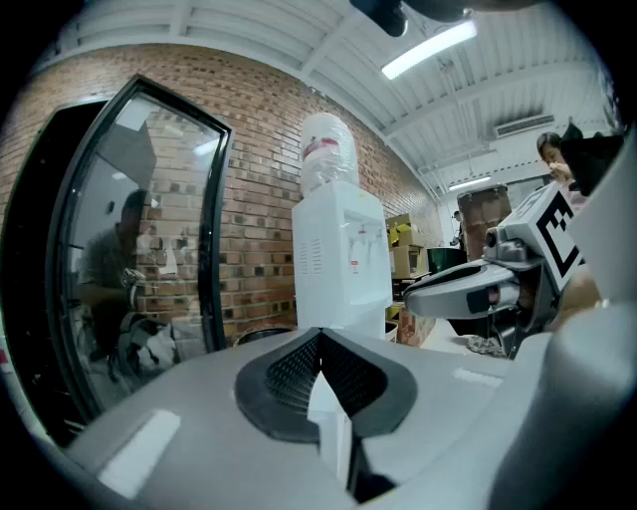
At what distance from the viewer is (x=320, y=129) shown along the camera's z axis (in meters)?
0.563

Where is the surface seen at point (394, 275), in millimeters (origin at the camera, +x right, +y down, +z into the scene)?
(554, 152, 1009)

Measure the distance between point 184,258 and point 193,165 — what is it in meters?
0.256

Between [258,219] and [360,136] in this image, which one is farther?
[360,136]

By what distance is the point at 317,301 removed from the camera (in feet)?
1.629

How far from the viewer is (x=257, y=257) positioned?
0.675 metres

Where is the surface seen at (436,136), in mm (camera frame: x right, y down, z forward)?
(2512, -2494, 2185)

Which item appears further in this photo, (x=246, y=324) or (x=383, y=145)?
(x=383, y=145)

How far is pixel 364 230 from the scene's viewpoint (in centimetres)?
45.5

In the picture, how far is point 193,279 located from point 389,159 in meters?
2.655

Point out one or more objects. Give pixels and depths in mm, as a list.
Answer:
- bottle (327,168): 527 mm

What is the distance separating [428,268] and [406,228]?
0.565 m

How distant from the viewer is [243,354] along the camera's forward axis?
68mm

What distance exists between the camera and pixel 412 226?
961mm

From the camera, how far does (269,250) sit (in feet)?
2.340

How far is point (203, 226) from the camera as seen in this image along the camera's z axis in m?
0.323

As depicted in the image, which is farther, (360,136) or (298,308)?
(360,136)

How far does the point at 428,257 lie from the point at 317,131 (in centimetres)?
150.4
